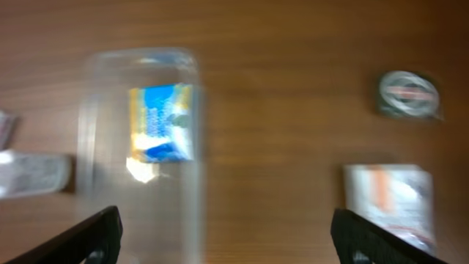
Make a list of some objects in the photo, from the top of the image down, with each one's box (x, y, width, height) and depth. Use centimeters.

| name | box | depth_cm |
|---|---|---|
| clear plastic container | [76, 48, 128, 216] | 36.2 |
| blue and yellow packet | [129, 84, 64, 79] | 34.2 |
| clear plastic container | [0, 150, 71, 49] | 30.4 |

